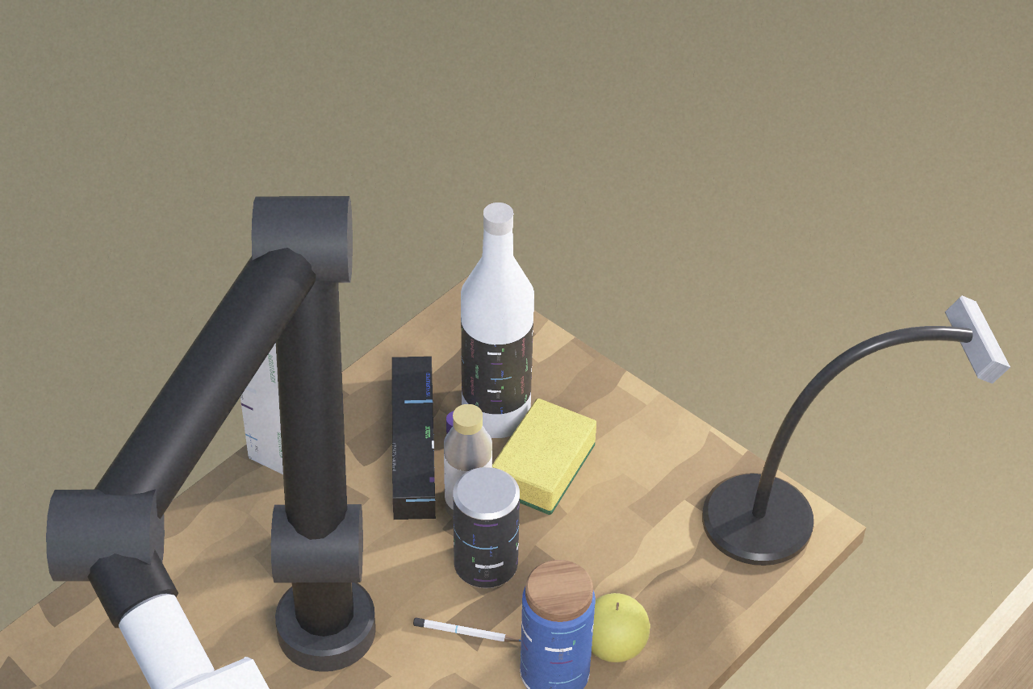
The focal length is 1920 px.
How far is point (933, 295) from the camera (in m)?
3.258
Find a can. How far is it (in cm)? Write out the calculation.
Pixel: (486, 527)
Opposite edges: (453, 527), (518, 527)
Apparent span = 518 − 453 = 65 px
Real span ≈ 6.4 cm
Distance = focal length × real span / apparent span = 1920 × 6.4 / 65 = 189.0 cm
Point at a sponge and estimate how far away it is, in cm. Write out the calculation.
Pixel: (546, 453)
Opposite edges: (513, 434), (576, 473)
Apparent span = √((576 − 513)² + (473 − 434)²) = 74 px
Real span ≈ 7.9 cm
Distance = focal length × real span / apparent span = 1920 × 7.9 / 74 = 205.0 cm
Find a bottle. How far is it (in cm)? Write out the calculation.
Pixel: (497, 329)
Opposite edges: (461, 320), (533, 320)
Apparent span = 533 − 461 = 72 px
Real span ≈ 7.4 cm
Distance = focal length × real span / apparent span = 1920 × 7.4 / 72 = 197.3 cm
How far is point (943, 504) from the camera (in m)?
2.951
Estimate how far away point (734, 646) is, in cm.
191.8
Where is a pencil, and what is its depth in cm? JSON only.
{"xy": [464, 630], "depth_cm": 191.6}
